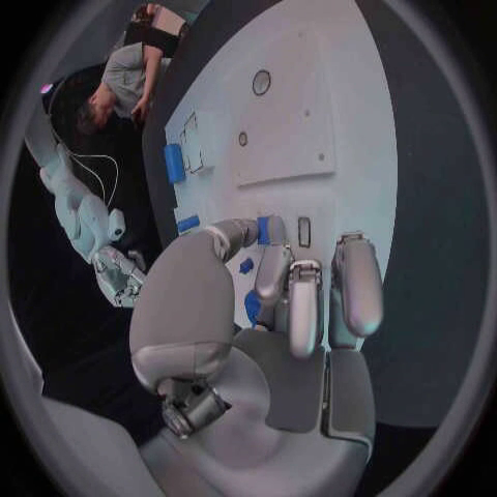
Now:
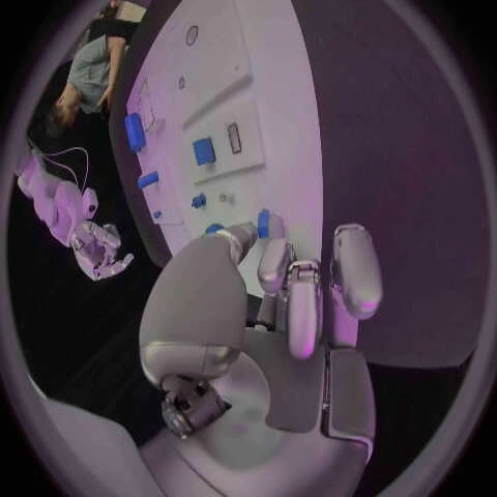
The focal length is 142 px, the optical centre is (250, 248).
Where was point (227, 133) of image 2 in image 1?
[296, 222]
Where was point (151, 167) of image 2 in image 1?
[191, 207]
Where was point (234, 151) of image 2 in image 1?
[301, 244]
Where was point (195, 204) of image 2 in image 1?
[242, 270]
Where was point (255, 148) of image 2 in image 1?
[324, 250]
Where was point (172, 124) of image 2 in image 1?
[223, 176]
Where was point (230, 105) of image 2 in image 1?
[303, 191]
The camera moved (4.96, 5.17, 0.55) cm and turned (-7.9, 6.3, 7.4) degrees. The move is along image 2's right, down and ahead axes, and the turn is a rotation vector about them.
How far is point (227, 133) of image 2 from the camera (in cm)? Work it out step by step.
Same point in image 1: (296, 222)
Lens distortion: too large to triangulate
Depth by eye ~ 12.7 cm
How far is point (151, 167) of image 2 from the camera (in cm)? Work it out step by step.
Same point in image 1: (191, 207)
Lens distortion: too large to triangulate
Depth by eye ~ 24.4 cm
